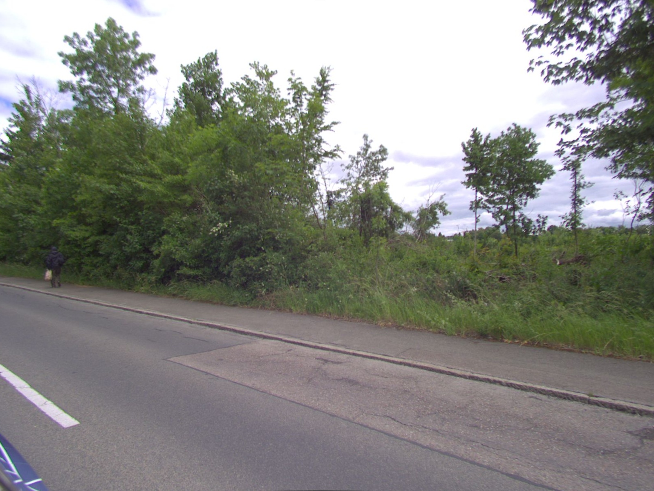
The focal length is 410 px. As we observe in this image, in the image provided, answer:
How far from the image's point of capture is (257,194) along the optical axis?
11740 mm

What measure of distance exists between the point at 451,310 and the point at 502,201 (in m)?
18.6

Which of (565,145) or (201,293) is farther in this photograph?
(201,293)

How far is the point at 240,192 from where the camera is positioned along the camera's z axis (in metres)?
11.6

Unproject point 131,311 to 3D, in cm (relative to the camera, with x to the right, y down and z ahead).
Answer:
(-530, 173, 1103)

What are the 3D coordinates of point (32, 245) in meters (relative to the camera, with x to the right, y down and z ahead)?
(-16.84, 0.01, 23.18)

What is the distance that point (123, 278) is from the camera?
50.4ft

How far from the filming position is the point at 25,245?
24.8m

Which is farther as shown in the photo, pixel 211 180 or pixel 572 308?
pixel 211 180

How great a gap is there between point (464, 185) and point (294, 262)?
1484 cm

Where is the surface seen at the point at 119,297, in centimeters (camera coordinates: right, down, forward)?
(-702, 171, 1377)

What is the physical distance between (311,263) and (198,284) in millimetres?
3775

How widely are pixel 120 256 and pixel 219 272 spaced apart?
4931 millimetres

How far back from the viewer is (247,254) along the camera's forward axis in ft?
37.2

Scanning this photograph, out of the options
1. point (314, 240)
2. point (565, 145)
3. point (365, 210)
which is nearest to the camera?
point (565, 145)

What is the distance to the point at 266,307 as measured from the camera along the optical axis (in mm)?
10276

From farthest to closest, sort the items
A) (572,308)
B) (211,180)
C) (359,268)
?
(211,180) → (359,268) → (572,308)

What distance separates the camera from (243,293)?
1105 centimetres

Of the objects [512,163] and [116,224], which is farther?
[512,163]

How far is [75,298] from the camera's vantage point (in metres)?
14.1

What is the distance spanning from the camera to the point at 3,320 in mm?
9476

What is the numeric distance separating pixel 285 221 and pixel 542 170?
65.5ft

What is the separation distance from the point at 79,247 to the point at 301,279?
42.6ft
